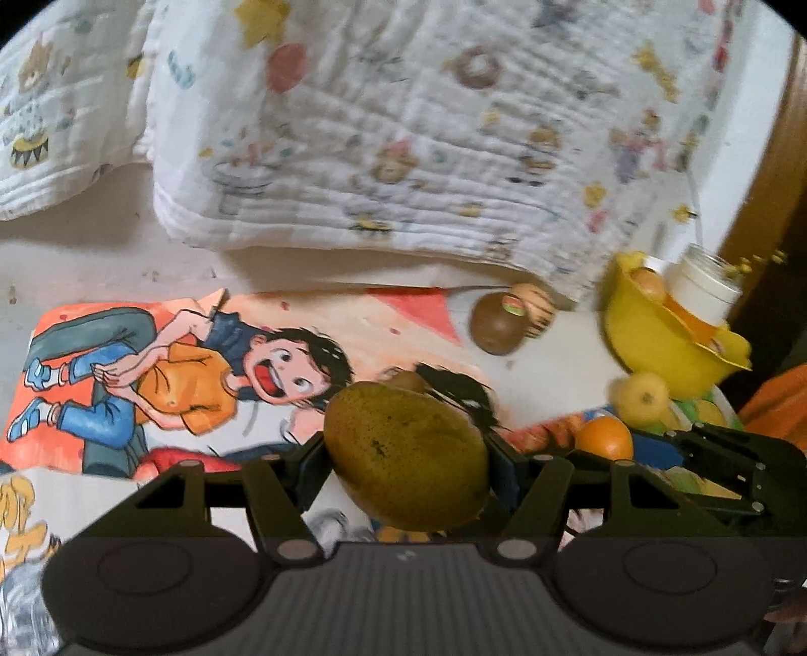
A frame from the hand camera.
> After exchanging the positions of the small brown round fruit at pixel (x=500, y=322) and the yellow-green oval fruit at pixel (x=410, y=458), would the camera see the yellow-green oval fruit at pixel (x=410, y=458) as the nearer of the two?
no
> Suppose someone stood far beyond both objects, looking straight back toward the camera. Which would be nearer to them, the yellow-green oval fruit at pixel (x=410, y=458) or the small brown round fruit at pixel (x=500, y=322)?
the small brown round fruit
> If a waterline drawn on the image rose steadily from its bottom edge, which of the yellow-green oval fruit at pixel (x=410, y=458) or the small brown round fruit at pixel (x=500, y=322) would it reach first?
the yellow-green oval fruit
